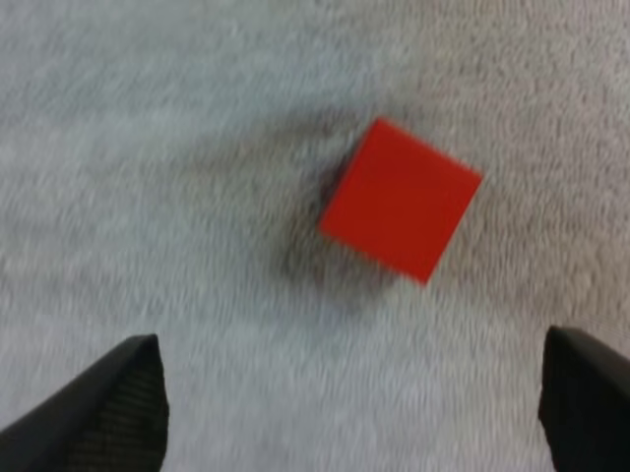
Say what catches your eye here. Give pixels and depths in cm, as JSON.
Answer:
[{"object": "red cube", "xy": [399, 199], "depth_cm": 19.0}]

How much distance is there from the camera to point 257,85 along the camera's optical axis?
222 mm

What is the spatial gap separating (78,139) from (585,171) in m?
0.19

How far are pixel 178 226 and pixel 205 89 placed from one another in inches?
2.02

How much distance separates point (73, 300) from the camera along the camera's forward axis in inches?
8.70

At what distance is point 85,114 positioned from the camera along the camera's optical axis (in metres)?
0.22

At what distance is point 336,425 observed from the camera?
23.0 centimetres

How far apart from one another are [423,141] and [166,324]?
119 mm

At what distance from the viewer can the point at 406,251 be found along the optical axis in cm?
19.1

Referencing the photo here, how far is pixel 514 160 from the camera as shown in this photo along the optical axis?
0.23 meters

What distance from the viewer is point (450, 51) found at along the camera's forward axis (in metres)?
0.23

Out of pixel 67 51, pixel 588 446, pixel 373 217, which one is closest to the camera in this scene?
pixel 588 446

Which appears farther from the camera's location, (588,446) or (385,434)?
(385,434)

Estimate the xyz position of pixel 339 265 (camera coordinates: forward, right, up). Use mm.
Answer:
(227, 6, -8)

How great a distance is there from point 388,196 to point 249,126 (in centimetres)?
6.4

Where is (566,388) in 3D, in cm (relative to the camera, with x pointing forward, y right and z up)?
(9.9, 4.0, -2.4)

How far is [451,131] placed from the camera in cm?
22.8

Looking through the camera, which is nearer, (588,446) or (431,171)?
(588,446)
